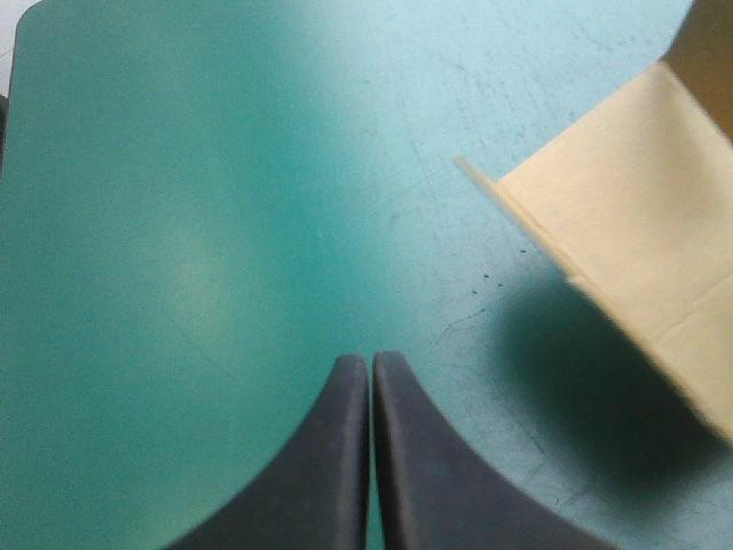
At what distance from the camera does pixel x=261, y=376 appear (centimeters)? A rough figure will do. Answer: 38 centimeters
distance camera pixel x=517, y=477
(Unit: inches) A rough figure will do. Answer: 13 inches
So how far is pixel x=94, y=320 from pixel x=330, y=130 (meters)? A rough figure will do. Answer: 0.23 meters
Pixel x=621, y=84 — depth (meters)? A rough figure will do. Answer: 0.42 meters
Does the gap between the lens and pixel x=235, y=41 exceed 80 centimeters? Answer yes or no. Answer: No
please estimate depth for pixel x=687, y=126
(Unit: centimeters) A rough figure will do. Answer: 26 centimeters
